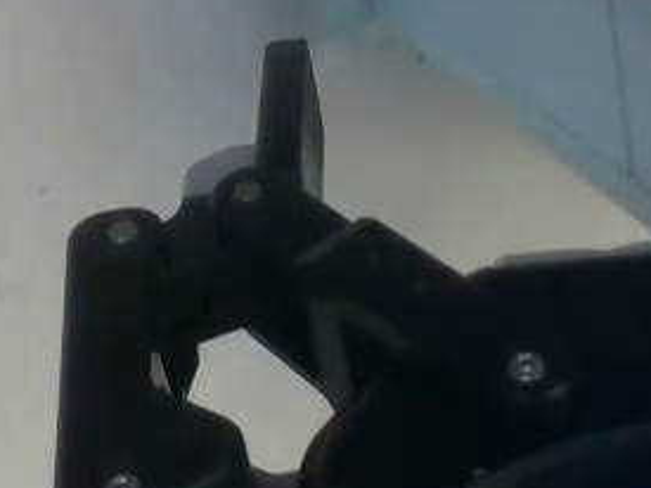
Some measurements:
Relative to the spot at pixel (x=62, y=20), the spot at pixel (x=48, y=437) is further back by ninety-six millimetres.
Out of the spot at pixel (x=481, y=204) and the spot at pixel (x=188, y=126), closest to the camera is the spot at pixel (x=188, y=126).
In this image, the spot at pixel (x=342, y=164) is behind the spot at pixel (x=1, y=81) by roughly ninety-two millimetres.
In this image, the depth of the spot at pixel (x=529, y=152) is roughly six hundred sixty-two millimetres.
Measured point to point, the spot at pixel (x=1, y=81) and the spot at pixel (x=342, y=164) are one hundred fifty-five millimetres apart.
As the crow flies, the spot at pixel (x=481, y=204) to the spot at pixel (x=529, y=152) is thirty-two millimetres.
